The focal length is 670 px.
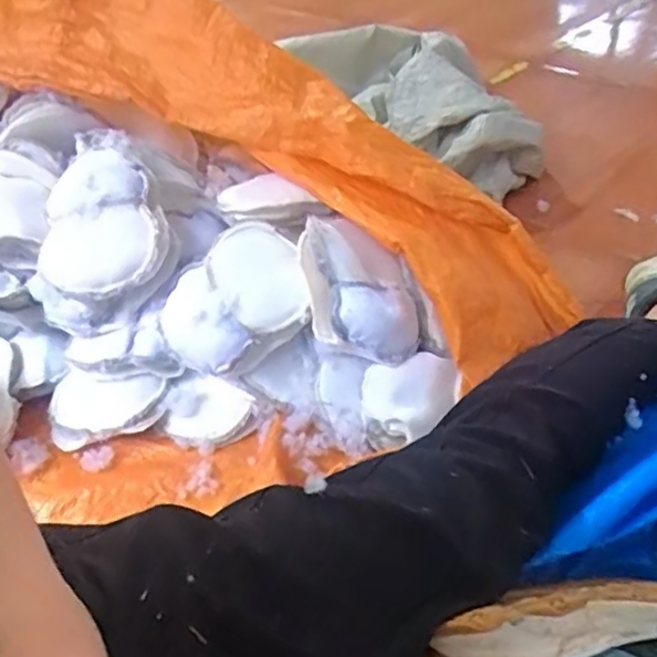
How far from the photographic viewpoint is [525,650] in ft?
1.54

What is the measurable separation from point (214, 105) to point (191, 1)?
13.3cm

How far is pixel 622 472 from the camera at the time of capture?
60.1 centimetres

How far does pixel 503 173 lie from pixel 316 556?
0.86 meters

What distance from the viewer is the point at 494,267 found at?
0.81 meters

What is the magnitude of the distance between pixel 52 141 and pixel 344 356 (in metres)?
0.48

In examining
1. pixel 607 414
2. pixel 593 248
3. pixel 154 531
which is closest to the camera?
pixel 154 531

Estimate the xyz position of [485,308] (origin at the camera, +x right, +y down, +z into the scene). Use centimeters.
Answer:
(17.9, -2.3, 76.8)

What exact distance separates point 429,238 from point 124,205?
34.9cm

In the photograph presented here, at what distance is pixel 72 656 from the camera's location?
24.3cm

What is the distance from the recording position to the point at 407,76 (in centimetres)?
123.2

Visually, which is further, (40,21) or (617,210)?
(617,210)

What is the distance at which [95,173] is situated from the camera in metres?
0.78

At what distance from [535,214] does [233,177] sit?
1.699 ft

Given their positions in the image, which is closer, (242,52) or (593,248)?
(242,52)

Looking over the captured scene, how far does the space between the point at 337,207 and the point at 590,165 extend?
0.71 m

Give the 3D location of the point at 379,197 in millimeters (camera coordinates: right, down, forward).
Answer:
(61, -155, 794)

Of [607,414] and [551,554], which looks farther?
[607,414]

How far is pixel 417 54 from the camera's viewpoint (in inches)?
49.01

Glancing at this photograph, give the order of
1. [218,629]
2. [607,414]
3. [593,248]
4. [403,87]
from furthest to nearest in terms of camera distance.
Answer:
[403,87] > [593,248] > [607,414] > [218,629]

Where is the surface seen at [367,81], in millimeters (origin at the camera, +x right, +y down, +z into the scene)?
(83, -523, 1418)

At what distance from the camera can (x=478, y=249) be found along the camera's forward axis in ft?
2.66

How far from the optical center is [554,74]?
67.04 inches
